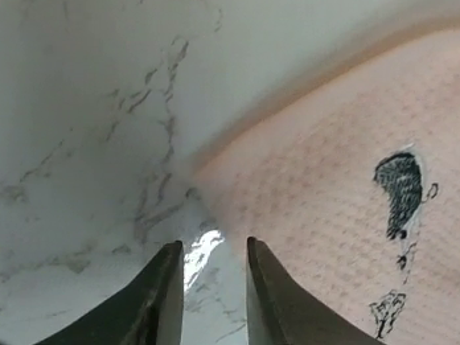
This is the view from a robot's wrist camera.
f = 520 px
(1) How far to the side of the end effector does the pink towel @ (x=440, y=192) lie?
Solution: Something like 8.4 cm to the right.
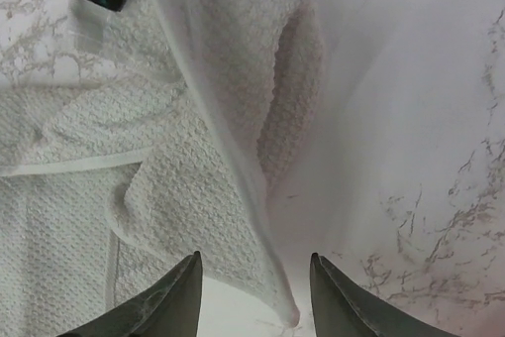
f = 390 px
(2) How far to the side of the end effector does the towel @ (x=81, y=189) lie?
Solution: Something like 11.4 cm to the left.
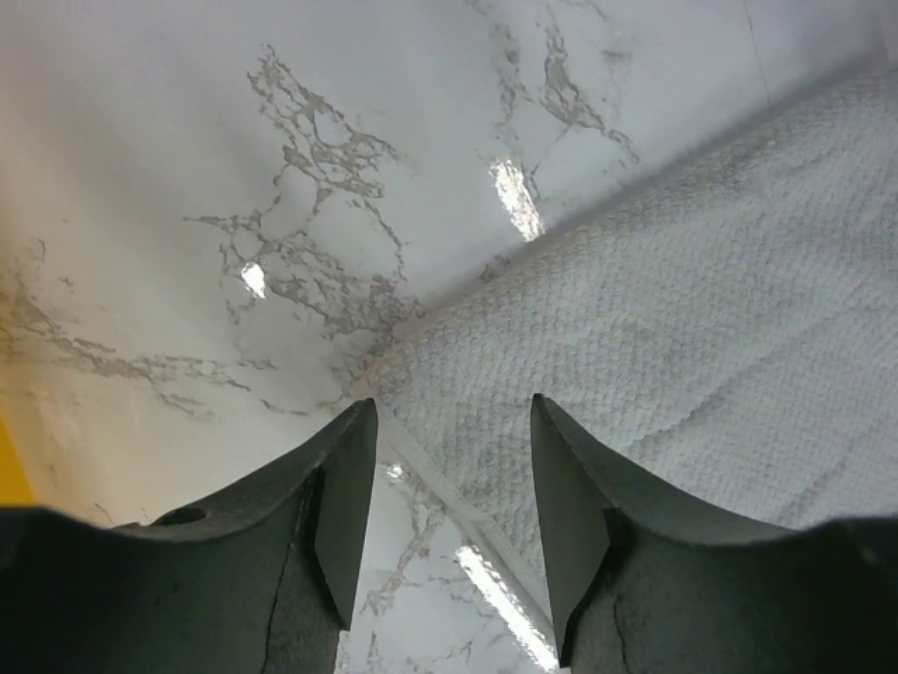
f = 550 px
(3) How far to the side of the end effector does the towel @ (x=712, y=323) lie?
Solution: Something like 10.7 cm to the right.
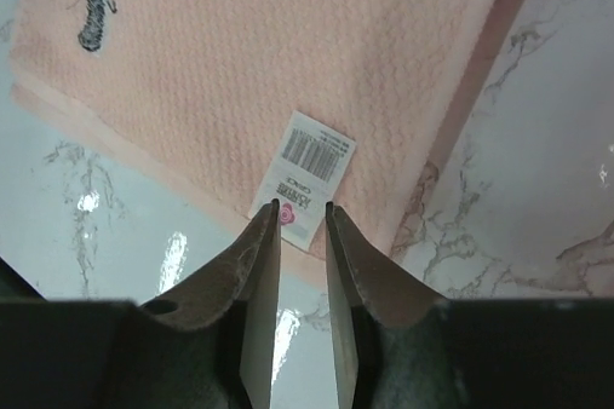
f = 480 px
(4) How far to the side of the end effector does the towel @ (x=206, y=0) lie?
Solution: Something like 4.3 cm to the left.
